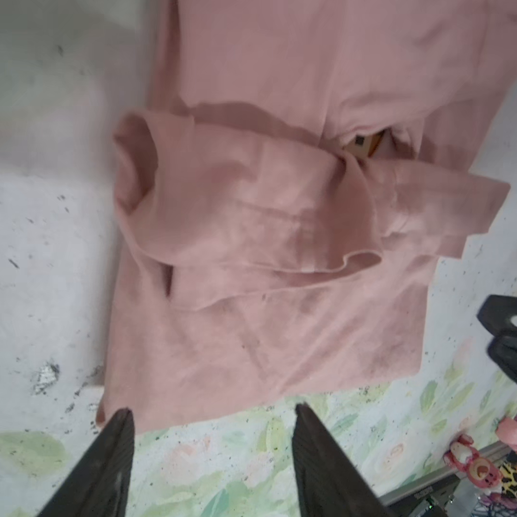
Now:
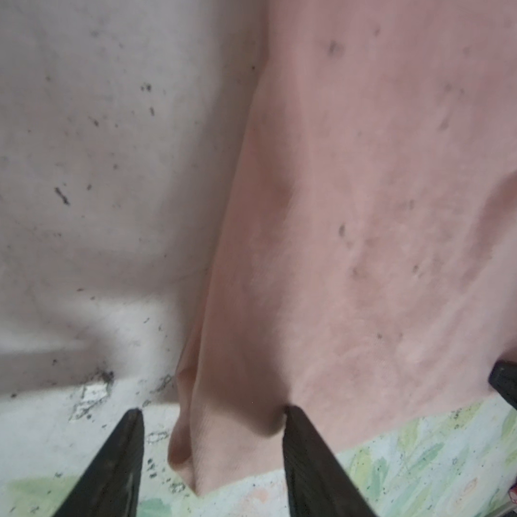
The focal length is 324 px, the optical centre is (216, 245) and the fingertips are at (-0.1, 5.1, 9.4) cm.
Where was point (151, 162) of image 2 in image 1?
[70, 238]
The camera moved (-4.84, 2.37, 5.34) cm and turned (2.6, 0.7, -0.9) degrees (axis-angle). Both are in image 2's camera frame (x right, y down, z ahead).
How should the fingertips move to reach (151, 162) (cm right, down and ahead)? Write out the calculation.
Same point in image 1: (70, 238)
Lens distortion: small
Without the rotation = (70, 238) rotated by (-2.6, -0.7, 0.9) degrees = (65, 250)
Parallax in y = 250 - 162 = 88 px
Pixels from centre = 250 - 245 = 5 px
Depth = (focal length * move down - pixels from centre * move ahead) / parallax = (324 * 2.37 - 5 * 5.34) / 88 = (767.88 - 26.7) / 88 = 741.18 / 88 = 8.4 cm
Right of the camera ≈ -1.7 cm
Down from the camera ≈ -2.0 cm
Offset = (right, down, depth) - fingertips = (-1.7, -2.0, 8.4) - (-0.1, 5.1, 9.4) = (-1.6, -7.1, -1.0) cm
Between the fingers? no
